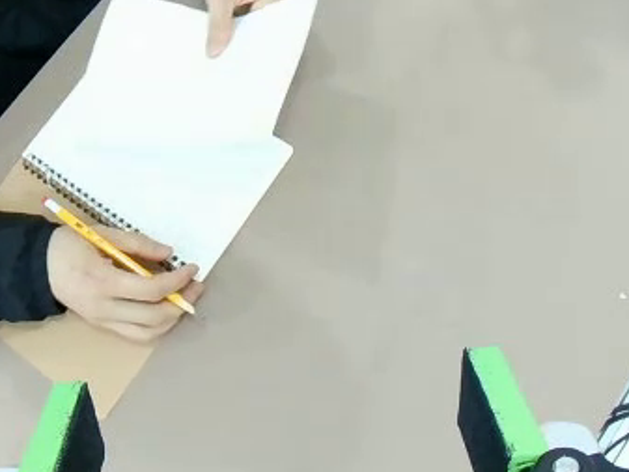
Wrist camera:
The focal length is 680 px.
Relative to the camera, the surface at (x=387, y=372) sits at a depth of 528 mm.
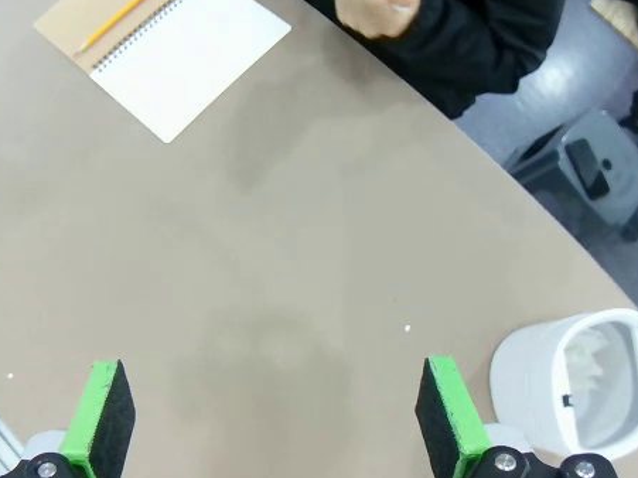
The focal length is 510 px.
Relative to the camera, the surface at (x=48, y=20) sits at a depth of 570 mm.
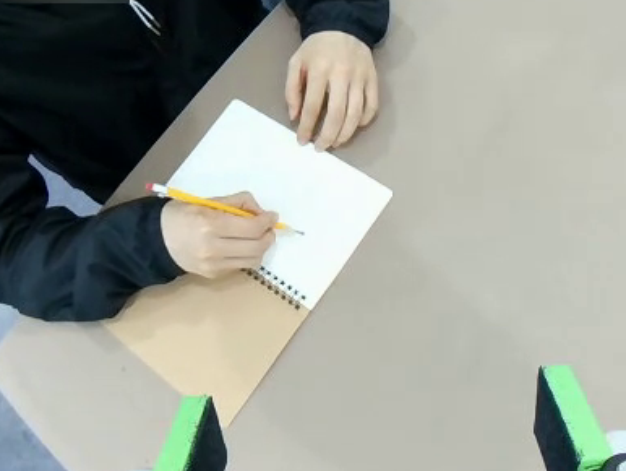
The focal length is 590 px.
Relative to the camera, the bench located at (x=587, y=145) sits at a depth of 544 mm.
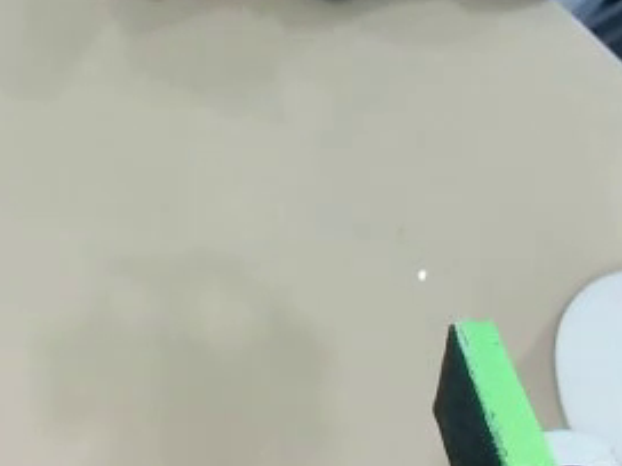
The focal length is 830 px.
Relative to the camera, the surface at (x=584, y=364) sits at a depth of 491 mm.
